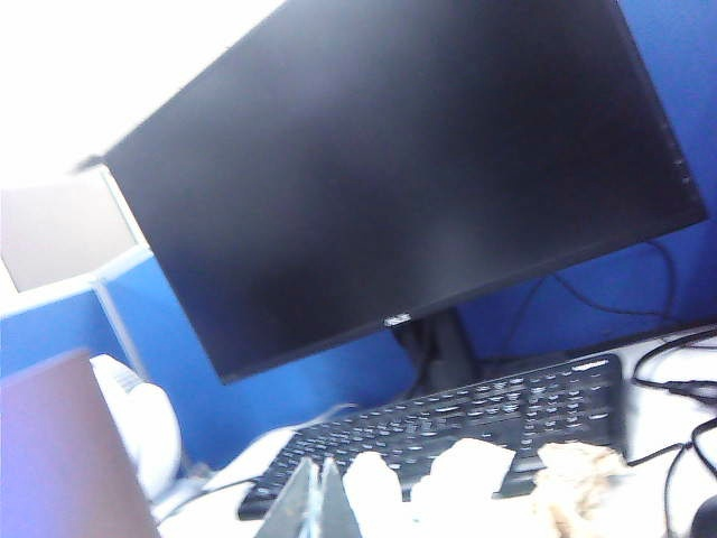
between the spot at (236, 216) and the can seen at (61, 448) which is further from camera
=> The spot at (236, 216).
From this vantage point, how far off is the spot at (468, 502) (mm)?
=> 414 millimeters.
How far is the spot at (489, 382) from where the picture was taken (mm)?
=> 554 millimeters.
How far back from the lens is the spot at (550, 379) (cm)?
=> 50.2 centimeters.
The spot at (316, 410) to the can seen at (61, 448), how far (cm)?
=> 43.0 centimeters.
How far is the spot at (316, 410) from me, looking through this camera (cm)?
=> 84.2 centimeters.
